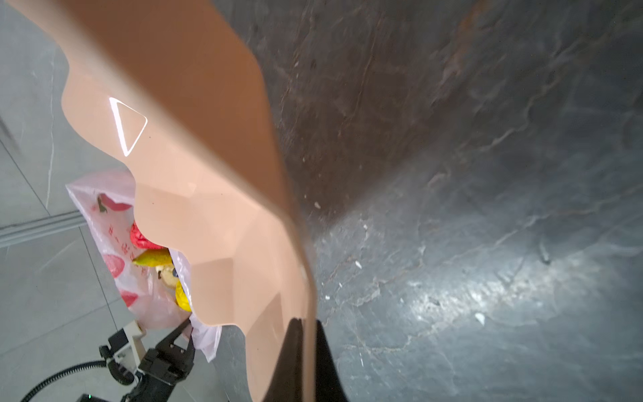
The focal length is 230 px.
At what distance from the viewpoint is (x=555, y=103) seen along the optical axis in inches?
3.52

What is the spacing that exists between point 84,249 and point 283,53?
92.6 cm

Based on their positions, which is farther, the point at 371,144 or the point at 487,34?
the point at 371,144

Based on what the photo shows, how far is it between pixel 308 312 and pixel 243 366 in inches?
19.87

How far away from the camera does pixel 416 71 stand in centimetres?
11.9

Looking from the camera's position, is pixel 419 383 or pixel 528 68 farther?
pixel 419 383

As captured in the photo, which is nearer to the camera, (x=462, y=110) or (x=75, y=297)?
(x=462, y=110)

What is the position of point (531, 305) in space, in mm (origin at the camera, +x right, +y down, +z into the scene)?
(111, 48, 112)

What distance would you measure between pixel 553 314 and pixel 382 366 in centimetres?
13.1

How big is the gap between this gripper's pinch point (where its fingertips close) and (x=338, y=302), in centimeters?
12.6

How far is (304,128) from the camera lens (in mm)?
184

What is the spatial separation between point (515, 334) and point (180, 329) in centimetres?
50.5

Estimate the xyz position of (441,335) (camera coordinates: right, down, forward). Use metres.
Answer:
(0.089, 0.083, 0.149)

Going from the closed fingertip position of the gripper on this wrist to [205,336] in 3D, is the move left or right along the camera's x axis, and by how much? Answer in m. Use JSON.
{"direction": "left", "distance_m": 0.193}

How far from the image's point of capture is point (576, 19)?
8.1 cm

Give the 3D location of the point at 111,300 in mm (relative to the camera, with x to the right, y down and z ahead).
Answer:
(-614, 291, 705)

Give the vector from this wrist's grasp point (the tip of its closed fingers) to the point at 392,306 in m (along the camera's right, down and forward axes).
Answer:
(0.065, 0.024, 0.075)

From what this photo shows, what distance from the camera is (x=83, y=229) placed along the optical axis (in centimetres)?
74.7

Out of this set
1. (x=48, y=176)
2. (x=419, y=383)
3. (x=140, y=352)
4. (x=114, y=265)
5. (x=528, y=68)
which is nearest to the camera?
(x=528, y=68)

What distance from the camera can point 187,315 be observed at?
0.468 m

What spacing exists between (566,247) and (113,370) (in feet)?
1.925

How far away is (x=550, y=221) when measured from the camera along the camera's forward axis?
99mm

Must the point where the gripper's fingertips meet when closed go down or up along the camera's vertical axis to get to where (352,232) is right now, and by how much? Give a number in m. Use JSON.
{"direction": "up", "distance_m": 0.027}

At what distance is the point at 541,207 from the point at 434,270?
60 mm

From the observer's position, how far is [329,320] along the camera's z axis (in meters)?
0.228

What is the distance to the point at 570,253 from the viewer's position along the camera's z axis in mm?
98

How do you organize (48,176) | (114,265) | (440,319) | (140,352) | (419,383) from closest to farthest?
(440,319) < (419,383) < (114,265) < (140,352) < (48,176)
